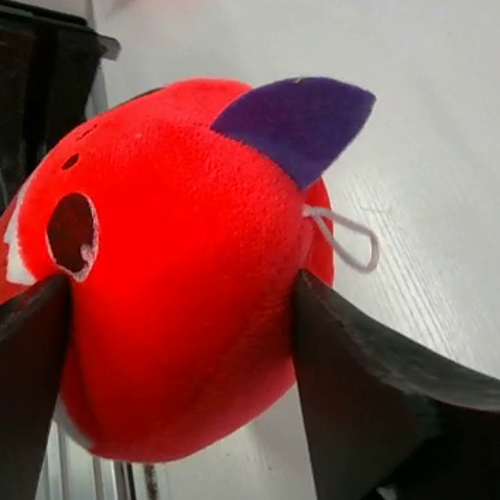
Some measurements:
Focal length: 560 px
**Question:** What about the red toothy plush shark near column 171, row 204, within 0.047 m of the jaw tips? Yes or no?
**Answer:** Yes.

